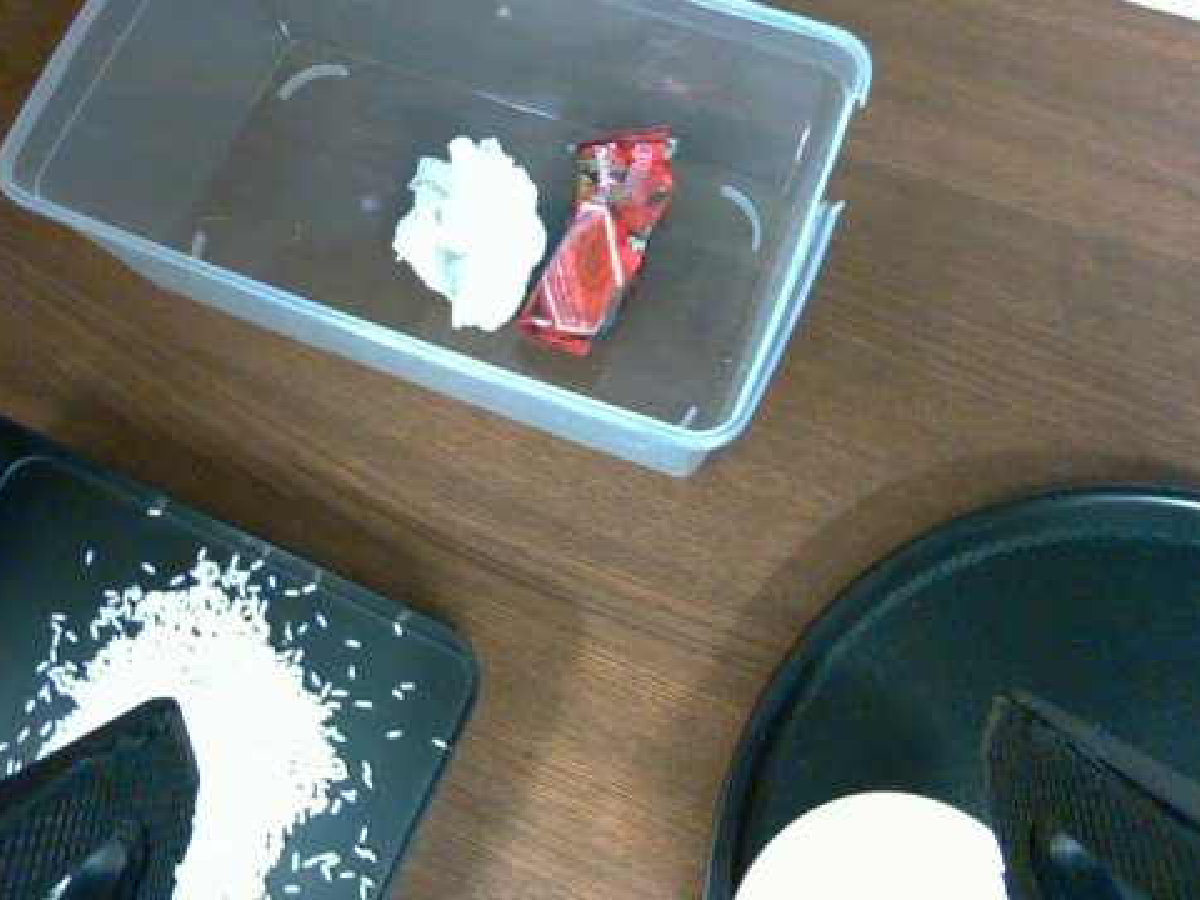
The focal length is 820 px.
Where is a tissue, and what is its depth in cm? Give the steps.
Pixel: (473, 236)
Opposite edges: (420, 277), (534, 184)
Apparent span = √((534 - 420)² + (277 - 184)²) = 147 px
Physical span ≈ 6.9 cm
Distance from the camera = focal length · physical span / apparent span = 820 · 6.9 / 147 = 38.5 cm
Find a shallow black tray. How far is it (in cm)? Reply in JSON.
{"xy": [1161, 608], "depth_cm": 35.1}
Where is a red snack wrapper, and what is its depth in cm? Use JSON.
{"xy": [623, 161], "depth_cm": 39.4}
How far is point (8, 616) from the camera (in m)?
0.366
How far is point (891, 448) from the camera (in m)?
0.380
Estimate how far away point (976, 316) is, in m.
0.397
